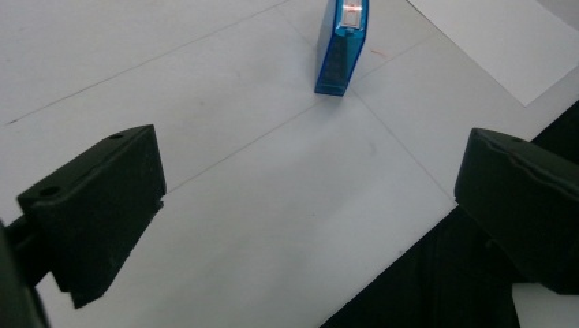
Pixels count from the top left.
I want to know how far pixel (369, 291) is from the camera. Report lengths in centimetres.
16.0
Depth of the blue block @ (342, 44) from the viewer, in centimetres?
16.6
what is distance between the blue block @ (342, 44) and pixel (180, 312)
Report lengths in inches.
6.5
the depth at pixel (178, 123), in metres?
0.186
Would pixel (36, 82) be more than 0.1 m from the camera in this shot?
Yes.
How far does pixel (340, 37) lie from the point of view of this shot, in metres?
0.162
